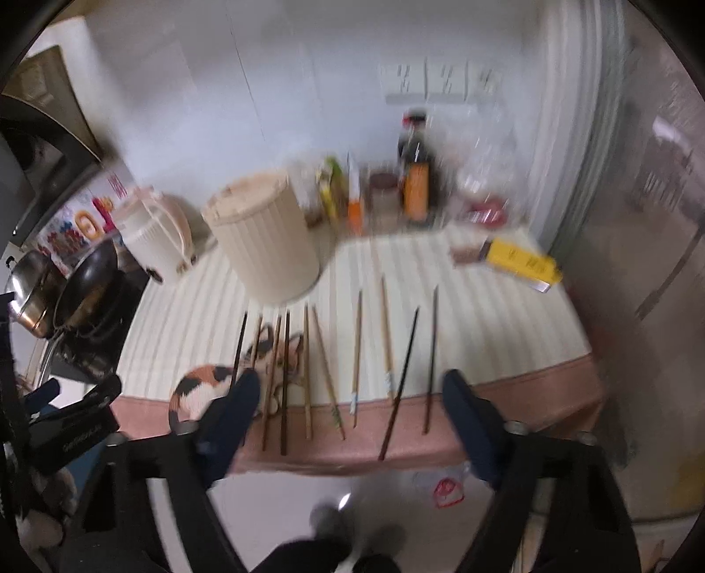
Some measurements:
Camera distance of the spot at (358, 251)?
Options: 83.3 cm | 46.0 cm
46.0 cm

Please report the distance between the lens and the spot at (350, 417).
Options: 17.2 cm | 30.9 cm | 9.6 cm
30.9 cm

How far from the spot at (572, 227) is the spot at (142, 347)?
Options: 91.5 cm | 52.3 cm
91.5 cm

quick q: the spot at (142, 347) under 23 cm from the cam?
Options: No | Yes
No

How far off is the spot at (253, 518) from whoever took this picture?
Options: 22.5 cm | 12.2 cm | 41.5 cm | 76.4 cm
76.4 cm

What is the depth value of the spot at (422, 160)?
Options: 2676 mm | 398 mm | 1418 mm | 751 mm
398 mm

